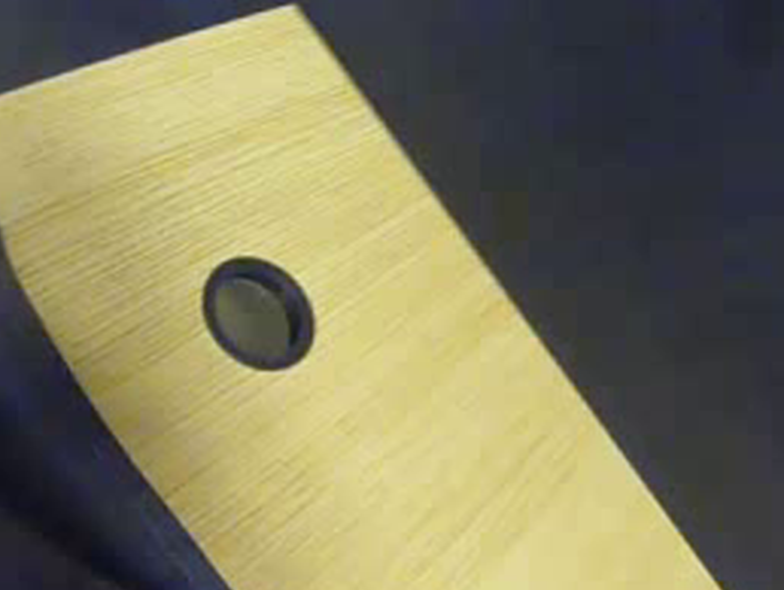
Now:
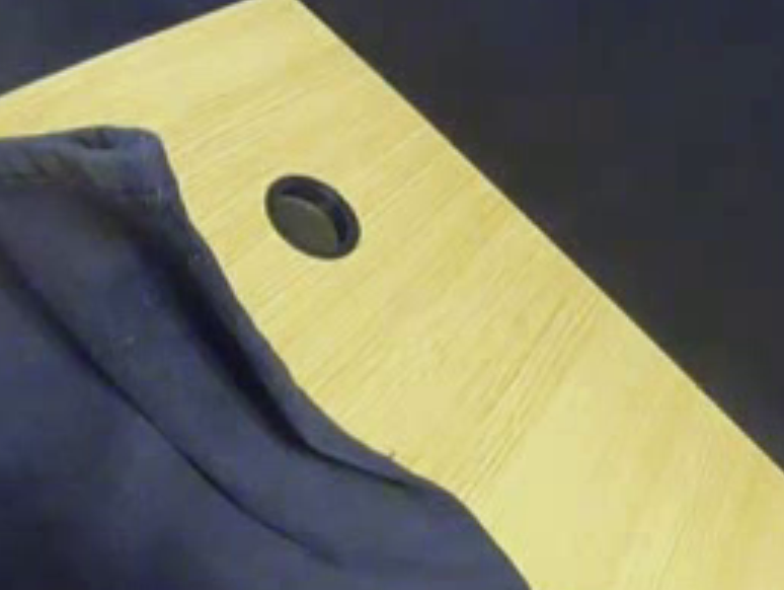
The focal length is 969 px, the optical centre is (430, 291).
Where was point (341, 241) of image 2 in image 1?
[290, 346]
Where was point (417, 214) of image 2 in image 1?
[393, 314]
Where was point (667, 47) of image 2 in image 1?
[725, 179]
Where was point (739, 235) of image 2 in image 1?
[762, 403]
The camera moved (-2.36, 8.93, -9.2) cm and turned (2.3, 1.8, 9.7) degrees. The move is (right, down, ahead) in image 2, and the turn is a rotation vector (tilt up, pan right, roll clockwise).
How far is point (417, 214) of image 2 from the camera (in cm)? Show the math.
In image 1: (393, 314)
Lens distortion: too large to triangulate
Depth ~ 59.7 cm
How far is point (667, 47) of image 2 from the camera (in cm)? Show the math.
In image 1: (725, 179)
Lens distortion: too large to triangulate
Depth ~ 48.4 cm
